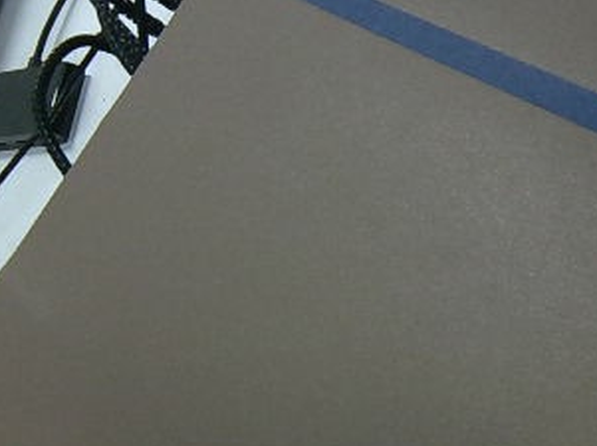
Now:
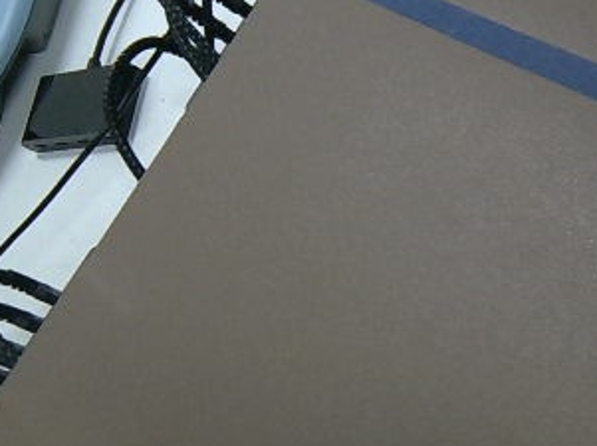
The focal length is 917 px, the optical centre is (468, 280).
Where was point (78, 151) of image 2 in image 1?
[14, 152]
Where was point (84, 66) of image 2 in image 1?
[25, 65]
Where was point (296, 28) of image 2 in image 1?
[222, 25]
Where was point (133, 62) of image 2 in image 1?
[67, 60]
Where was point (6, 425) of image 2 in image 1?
out of view
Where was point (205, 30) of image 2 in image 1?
[138, 28]
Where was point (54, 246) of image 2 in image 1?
out of view
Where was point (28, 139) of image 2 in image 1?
out of view
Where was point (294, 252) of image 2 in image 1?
[214, 254]
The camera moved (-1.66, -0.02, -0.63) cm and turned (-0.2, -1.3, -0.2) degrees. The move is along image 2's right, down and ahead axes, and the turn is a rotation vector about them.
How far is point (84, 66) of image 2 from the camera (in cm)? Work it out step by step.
Same point in image 1: (25, 65)
Lens distortion: small
With the camera's turn undone = (25, 65) rotated by (0.2, 1.3, 0.2) degrees = (51, 62)
Disparity in x = 51 − 84 = -33 px
Pixels from centre = 51 − 468 = -417 px
Depth = (focal length × move right − pixels from centre × move ahead) ÷ disparity = (917 × (-1.66) − (-417) × (-0.63)) ÷ (-33) = (-1522.22 − 262.71) ÷ (-33) = -1784.93 ÷ (-33) = 54.1 cm
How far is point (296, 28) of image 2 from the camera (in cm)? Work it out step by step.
Same point in image 1: (222, 25)
Lens distortion: small
With the camera's turn undone = (222, 25) rotated by (0.2, 1.3, 0.2) degrees = (245, 22)
Disparity in x = 245 − 296 = -51 px
Pixels from centre = 245 − 468 = -223 px
Depth = (focal length × move right − pixels from centre × move ahead) ÷ disparity = (917 × (-1.66) − (-223) × (-0.63)) ÷ (-51) = (-1522.22 − 140.49) ÷ (-51) = -1662.71 ÷ (-51) = 32.6 cm
